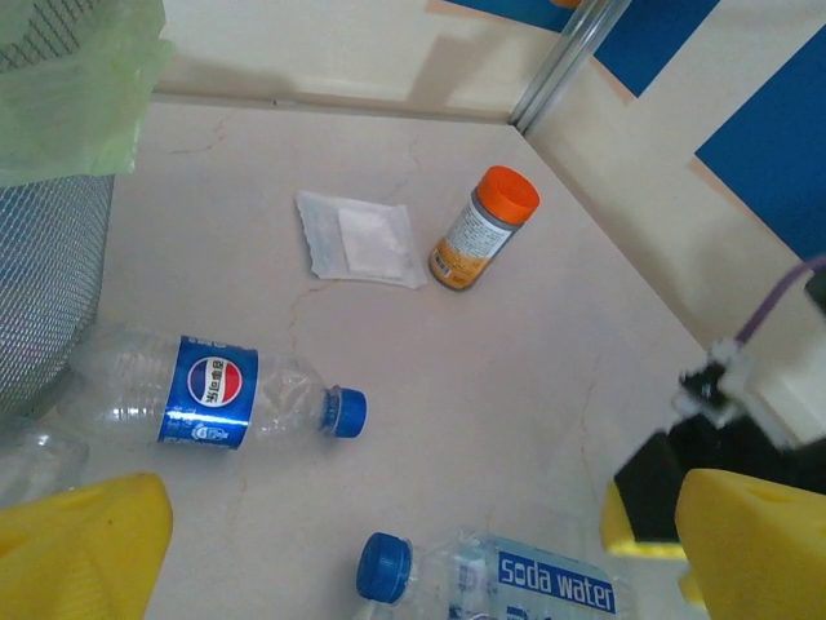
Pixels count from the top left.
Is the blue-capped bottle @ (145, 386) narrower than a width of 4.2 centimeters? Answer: no
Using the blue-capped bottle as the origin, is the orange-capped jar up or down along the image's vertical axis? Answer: up
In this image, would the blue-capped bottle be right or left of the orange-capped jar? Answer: left
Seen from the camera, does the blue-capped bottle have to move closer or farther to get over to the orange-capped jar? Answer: farther
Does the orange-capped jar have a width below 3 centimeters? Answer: no
